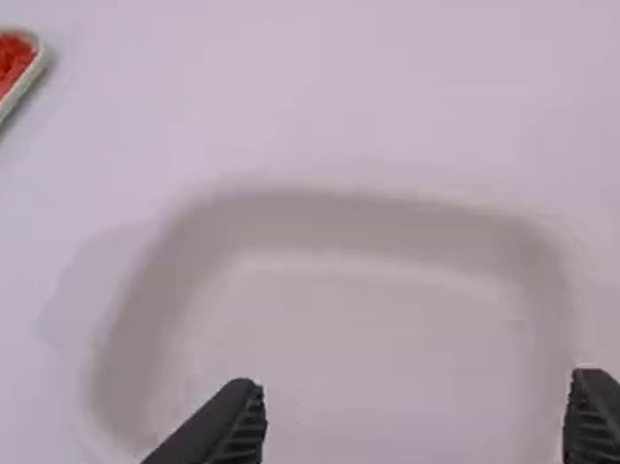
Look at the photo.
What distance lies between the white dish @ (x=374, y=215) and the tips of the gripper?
23.1 centimeters

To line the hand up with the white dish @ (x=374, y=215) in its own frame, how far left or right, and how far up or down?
left 2.0 centimeters, down 9.3 centimeters

